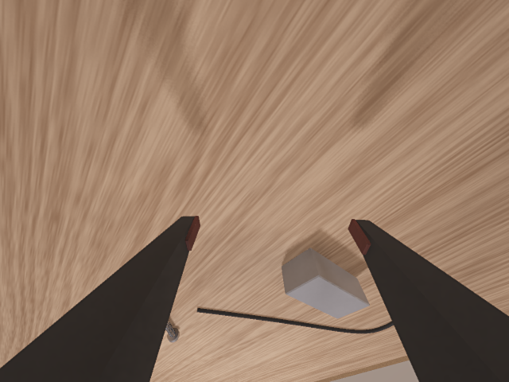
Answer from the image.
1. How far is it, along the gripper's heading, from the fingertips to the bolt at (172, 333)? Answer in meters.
0.03 m
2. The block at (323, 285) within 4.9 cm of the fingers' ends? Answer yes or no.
no
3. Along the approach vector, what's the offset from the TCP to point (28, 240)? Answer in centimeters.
4 cm
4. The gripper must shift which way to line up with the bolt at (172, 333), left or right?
left
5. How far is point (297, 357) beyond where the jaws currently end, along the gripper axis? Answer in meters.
0.05 m
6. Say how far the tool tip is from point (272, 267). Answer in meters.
0.11 m
